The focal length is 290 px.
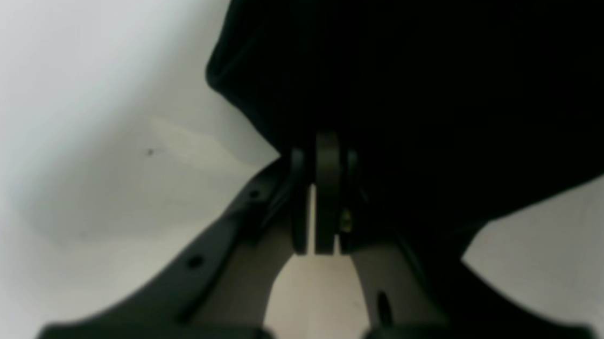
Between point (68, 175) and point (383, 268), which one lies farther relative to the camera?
point (68, 175)

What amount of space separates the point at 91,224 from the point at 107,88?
2.44 inches

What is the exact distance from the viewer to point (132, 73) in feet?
0.424

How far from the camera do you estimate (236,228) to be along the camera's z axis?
0.071 metres

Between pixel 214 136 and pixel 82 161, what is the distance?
0.061 metres

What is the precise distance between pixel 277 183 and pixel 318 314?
0.080 m

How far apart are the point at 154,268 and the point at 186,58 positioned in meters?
0.095

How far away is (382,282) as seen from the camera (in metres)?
0.076

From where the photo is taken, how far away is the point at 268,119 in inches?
4.58

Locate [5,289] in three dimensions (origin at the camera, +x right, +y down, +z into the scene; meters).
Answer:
(-0.142, 0.058, 0.148)

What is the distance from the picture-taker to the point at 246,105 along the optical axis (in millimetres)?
116

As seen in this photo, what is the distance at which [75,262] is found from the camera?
0.470ft

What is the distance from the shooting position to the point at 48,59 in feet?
0.431

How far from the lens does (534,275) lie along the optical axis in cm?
12.8

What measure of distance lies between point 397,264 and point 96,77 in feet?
0.464

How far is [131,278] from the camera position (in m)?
0.142

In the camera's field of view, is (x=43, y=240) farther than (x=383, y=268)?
Yes

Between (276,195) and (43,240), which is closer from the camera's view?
(276,195)

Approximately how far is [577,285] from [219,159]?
0.175 metres

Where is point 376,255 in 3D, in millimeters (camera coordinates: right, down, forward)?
(20, 23, 78)

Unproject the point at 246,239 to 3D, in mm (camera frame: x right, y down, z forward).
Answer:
(-13, 16, 69)
